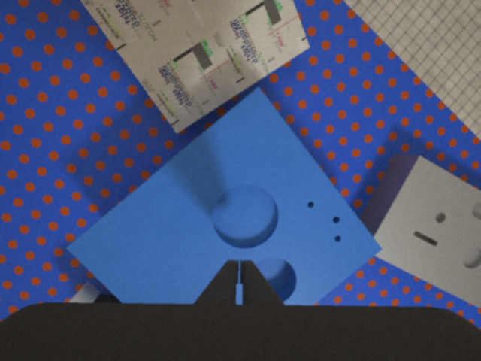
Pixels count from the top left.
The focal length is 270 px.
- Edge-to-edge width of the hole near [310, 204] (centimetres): 0.4 cm
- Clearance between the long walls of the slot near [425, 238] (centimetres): 0.4 cm
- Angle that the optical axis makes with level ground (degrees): 81°
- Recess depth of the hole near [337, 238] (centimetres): 0.5 cm
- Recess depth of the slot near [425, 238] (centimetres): 0.9 cm
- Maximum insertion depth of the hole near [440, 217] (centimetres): 0.5 cm
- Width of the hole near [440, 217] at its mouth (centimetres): 0.9 cm
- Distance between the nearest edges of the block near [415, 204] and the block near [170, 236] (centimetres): 1.1 cm
